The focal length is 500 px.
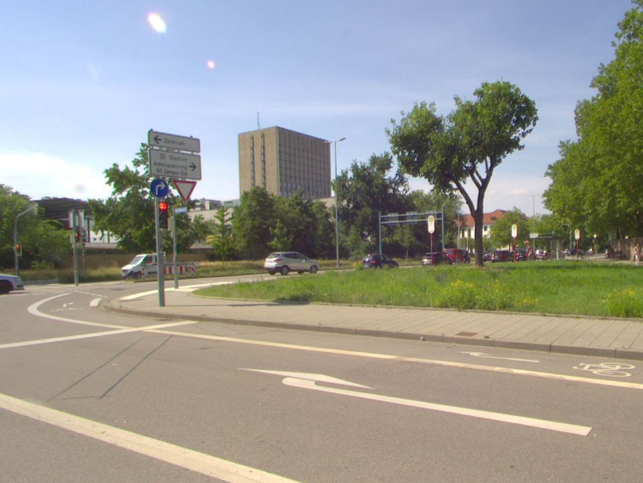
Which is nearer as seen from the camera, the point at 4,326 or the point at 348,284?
the point at 4,326

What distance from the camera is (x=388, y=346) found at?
8.88 metres

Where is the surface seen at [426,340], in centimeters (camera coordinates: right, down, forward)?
(200, 180, 935)

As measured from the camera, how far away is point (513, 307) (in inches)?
453

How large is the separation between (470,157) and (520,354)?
21.4 meters

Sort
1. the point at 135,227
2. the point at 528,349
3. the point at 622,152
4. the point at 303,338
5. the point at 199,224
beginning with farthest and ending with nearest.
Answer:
the point at 199,224
the point at 135,227
the point at 622,152
the point at 303,338
the point at 528,349

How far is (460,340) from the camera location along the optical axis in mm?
8908

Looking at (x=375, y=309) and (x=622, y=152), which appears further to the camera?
(x=622, y=152)

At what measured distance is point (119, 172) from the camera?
58738mm

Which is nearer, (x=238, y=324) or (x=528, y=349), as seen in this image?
(x=528, y=349)

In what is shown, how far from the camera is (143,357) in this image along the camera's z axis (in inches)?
333

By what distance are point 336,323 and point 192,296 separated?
371 inches

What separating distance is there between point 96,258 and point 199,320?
192 ft

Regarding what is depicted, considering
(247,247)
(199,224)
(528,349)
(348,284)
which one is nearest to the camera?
(528,349)

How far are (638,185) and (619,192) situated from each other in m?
2.43

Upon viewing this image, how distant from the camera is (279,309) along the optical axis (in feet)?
46.3

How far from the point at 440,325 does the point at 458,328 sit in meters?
0.55

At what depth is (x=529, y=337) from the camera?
865 centimetres

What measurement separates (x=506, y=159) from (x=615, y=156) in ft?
39.0

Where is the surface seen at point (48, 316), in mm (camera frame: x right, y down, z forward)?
(-7701, 2080, 15561)

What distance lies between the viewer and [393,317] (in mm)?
11759

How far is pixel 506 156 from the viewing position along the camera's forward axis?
29212 millimetres

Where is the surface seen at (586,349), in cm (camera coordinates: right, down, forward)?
(422, 164, 750)
